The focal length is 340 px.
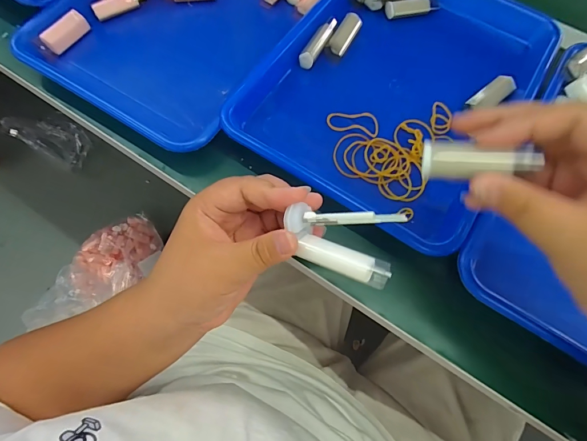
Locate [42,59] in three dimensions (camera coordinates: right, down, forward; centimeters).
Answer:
(-26.5, -17.0, 36.1)

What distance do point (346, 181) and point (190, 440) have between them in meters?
0.240

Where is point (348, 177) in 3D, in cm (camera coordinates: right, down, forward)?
(5.3, -4.1, 32.9)

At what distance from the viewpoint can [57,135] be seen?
113.3cm

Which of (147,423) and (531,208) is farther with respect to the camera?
(147,423)

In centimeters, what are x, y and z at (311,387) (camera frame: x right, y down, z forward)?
(2.1, 19.8, 40.6)

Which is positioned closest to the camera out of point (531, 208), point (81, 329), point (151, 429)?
point (531, 208)

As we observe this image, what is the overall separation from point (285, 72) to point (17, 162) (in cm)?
137.4

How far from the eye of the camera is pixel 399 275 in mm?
336

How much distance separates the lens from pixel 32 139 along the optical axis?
1.073 meters

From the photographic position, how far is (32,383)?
284 millimetres

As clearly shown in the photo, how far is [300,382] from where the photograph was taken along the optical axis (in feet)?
1.334

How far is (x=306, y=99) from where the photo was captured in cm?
35.2

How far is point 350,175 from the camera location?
329 millimetres

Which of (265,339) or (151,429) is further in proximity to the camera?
(265,339)

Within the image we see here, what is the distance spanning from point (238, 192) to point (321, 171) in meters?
0.118

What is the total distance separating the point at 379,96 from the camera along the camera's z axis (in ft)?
1.190

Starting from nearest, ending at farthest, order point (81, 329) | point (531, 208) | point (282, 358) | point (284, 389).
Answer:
point (531, 208), point (81, 329), point (284, 389), point (282, 358)

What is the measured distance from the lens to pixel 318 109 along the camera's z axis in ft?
1.148

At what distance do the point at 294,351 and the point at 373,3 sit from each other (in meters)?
0.443

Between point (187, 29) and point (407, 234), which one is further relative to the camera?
point (187, 29)

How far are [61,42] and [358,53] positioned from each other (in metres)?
0.325
